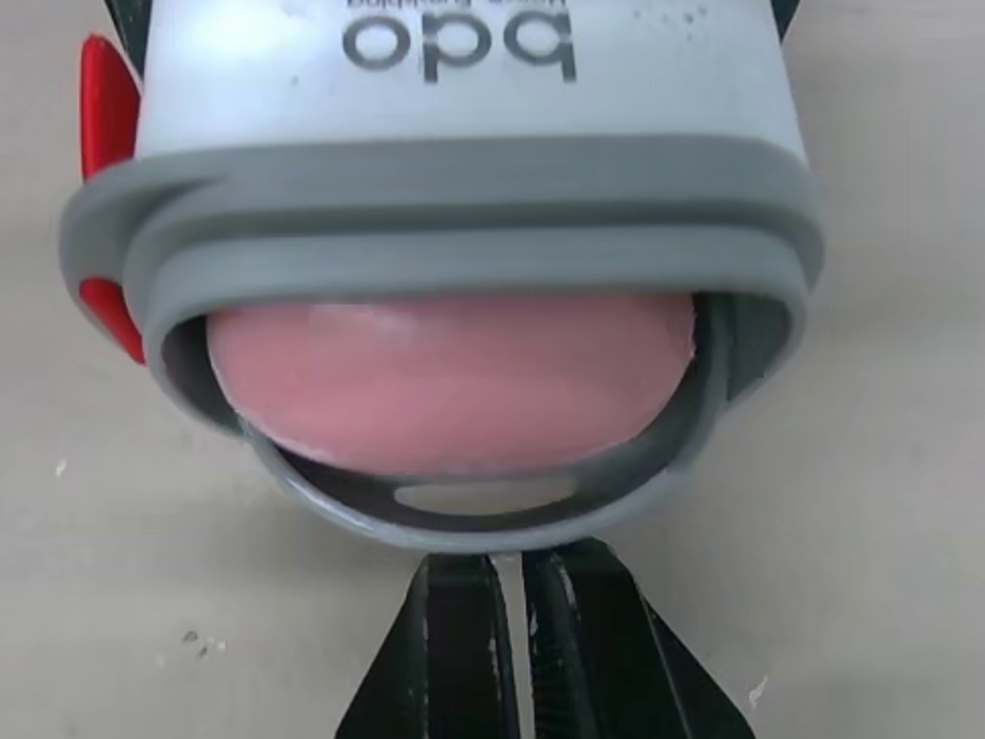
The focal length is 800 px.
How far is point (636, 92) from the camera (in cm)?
6.7
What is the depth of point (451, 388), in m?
0.065
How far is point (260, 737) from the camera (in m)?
0.123
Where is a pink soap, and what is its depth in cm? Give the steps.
Position in the image: (464, 384)
Endpoints: (223, 391), (678, 380)
Apparent size = sqrt((678 - 223)^2 + (391 - 380)^2) = 455 px
Real size: about 4.0 cm
Distance = focal length * real size / apparent size = 800 * 4.0 / 455 = 7.0 cm
